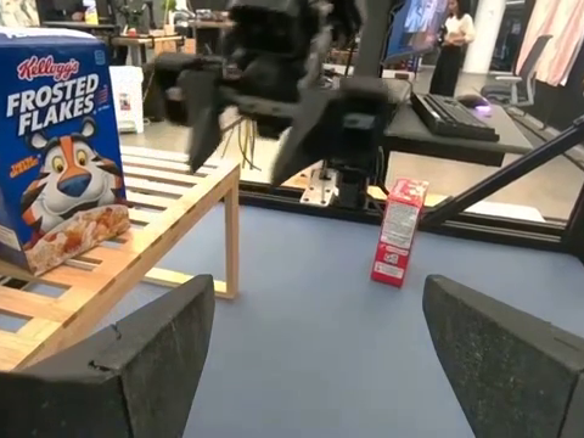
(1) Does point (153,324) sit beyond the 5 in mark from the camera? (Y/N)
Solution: N
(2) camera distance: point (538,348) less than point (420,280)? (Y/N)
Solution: Y
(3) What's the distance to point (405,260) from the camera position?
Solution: 19 in
